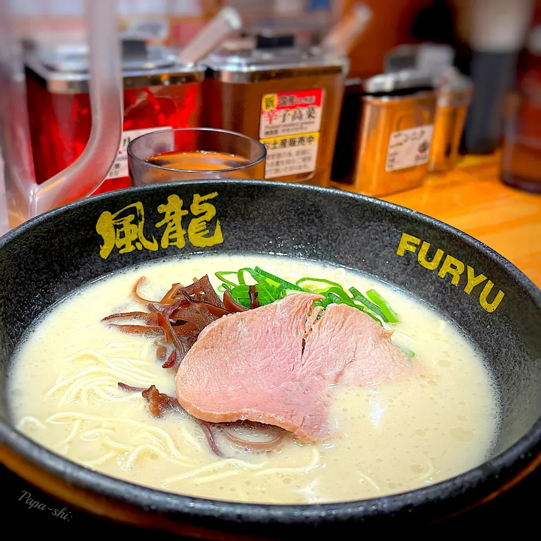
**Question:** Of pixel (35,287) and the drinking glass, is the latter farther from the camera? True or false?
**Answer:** true

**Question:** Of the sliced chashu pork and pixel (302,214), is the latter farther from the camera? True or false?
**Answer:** true

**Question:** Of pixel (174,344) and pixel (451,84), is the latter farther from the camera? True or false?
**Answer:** true

